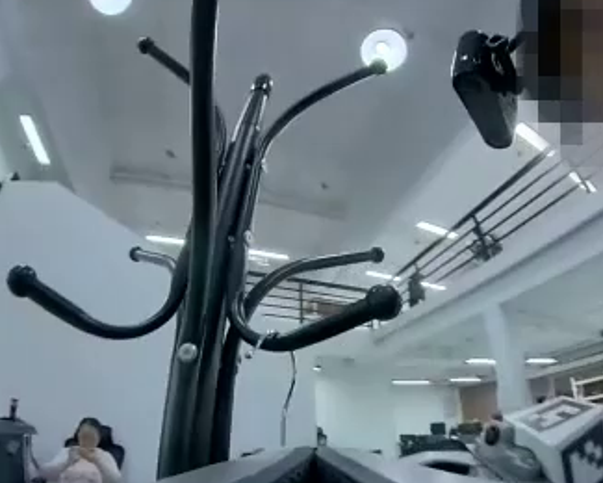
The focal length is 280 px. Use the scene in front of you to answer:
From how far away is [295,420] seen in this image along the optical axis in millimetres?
2326

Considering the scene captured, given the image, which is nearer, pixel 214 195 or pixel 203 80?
pixel 203 80

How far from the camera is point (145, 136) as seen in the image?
4701mm

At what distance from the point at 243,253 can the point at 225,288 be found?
3.8cm

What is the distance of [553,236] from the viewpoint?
2243 mm

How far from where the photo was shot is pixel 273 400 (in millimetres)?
2378

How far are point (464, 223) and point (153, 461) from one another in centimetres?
462.9

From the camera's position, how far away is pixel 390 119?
4349 millimetres

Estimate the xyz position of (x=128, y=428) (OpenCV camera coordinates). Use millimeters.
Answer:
(-1594, 1583, 1918)

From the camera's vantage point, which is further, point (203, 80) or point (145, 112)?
point (145, 112)

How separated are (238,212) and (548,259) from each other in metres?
3.261

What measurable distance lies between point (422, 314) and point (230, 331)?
162.59 inches

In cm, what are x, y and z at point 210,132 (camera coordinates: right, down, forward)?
(-5.5, -6.8, 17.1)

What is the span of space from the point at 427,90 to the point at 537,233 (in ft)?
8.433

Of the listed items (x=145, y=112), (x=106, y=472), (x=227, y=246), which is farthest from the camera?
(x=145, y=112)

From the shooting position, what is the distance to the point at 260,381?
8.020 feet

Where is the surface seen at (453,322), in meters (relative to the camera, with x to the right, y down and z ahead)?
(1.999, 0.982, 3.268)

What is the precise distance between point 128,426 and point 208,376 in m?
2.762

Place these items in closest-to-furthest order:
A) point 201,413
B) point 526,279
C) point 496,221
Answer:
point 201,413 < point 526,279 < point 496,221

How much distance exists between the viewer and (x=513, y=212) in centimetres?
300.3

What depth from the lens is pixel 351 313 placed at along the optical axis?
0.530 feet

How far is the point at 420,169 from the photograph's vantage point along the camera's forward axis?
16.282 feet
